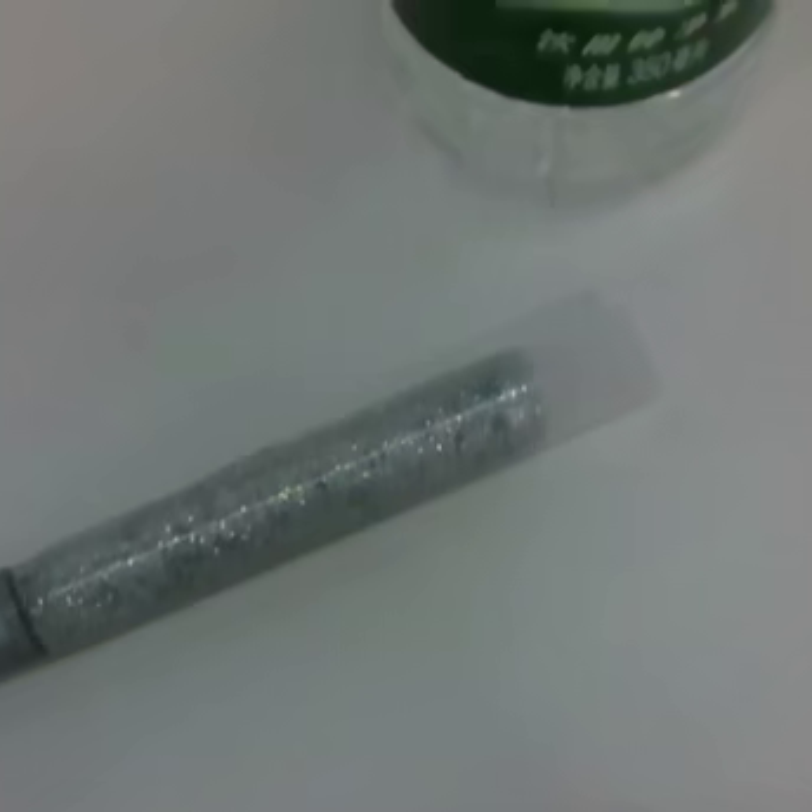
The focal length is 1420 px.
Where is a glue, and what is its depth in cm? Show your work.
Pixel: (239, 532)
Opposite edges: (158, 500), (201, 597)
Apparent size = √((201 - 158)² + (597 - 500)²) = 106 px
Real size ≈ 1.5 cm
Depth = focal length × real size / apparent size = 1420 × 1.5 / 106 = 20.1 cm
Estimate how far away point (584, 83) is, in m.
0.189
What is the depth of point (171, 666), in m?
0.211
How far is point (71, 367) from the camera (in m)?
0.224
